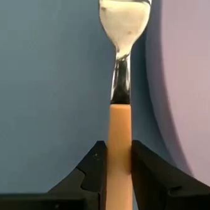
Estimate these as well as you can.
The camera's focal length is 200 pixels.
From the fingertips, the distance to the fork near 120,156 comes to 1.5 centimetres.
